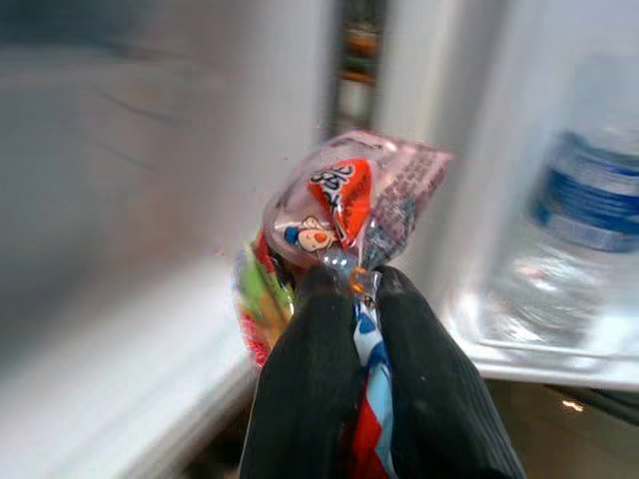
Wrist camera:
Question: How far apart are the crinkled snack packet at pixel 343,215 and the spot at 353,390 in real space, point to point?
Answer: 4.1 cm

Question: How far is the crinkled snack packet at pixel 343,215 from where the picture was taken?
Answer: 9.1 cm

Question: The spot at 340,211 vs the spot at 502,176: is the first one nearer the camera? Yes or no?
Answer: yes

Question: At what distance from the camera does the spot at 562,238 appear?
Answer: 27.7 cm

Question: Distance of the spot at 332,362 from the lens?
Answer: 6.2 cm

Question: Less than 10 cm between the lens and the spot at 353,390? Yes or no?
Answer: yes

